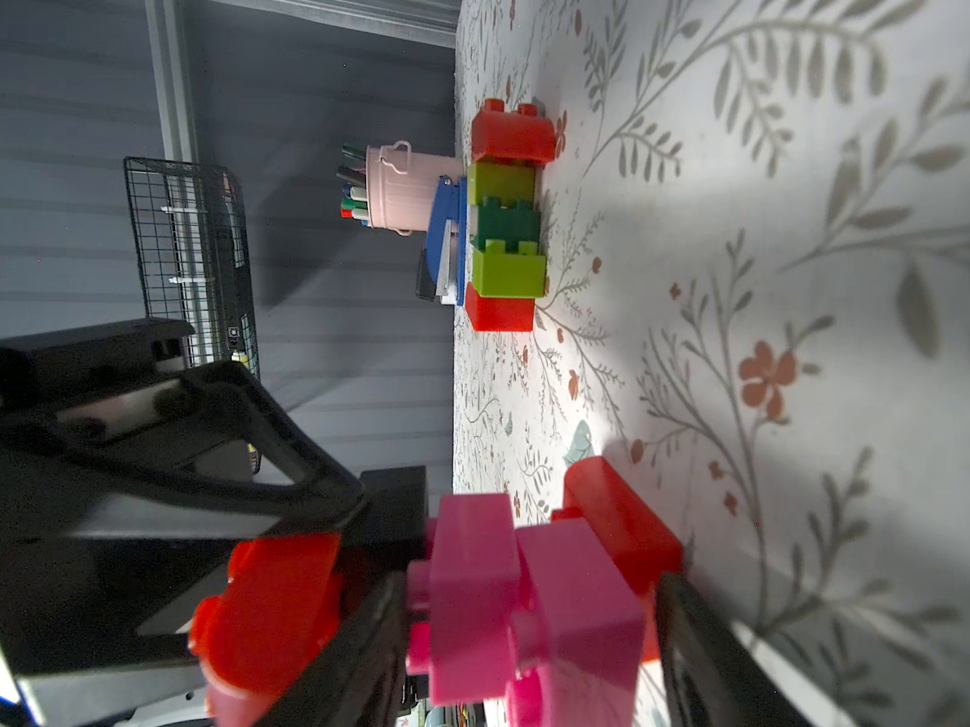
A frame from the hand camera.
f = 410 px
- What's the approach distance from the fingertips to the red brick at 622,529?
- Around 1.4 cm to go.
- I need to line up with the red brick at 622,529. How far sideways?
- Roughly 2.0 cm right for the red brick at 622,529.
